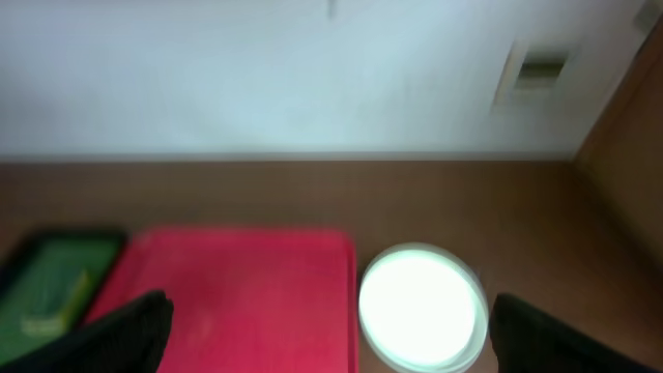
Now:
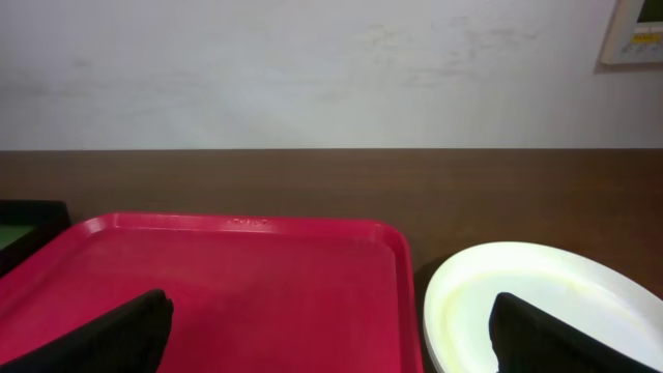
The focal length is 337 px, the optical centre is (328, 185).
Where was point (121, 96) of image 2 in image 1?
[125, 117]
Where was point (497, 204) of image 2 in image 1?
[416, 210]
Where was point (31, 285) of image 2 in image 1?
[123, 290]
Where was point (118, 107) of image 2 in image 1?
[122, 124]
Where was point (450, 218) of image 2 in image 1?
[384, 222]
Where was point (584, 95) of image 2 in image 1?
[485, 120]
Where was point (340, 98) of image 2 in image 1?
[308, 120]
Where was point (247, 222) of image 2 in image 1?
[251, 234]
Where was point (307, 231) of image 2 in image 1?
[292, 239]
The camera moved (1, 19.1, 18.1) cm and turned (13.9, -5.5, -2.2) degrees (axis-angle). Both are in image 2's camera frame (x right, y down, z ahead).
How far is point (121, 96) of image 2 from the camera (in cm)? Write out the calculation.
Match in image 1: (125, 117)
Lens distortion: small
Without the rotation = (125, 117) rotated by (-13.9, 5.5, 2.2) degrees = (171, 194)
Parallax in y = 194 − 96 = 98 px
Pixels from centre = 194 − 185 = 9 px
Depth = (focal length × move down − pixels from centre × move ahead) ÷ parallax = (337 × 19.1 − 9 × 18.1) ÷ 98 = (6436.7 − 162.9) ÷ 98 = 6273.8 ÷ 98 = 64.0 cm
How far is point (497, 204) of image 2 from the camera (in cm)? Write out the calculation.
Match in image 1: (416, 210)
Lens distortion: small
Without the rotation = (416, 210) rotated by (-13.9, 5.5, 2.2) degrees = (455, 302)
Parallax in y = 302 − 204 = 98 px
Pixels from centre = 302 − 185 = 117 px
Depth = (focal length × move down − pixels from centre × move ahead) ÷ parallax = (337 × 19.1 − 117 × 18.1) ÷ 98 = (6436.7 − 2117.7) ÷ 98 = 4319 ÷ 98 = 44.1 cm
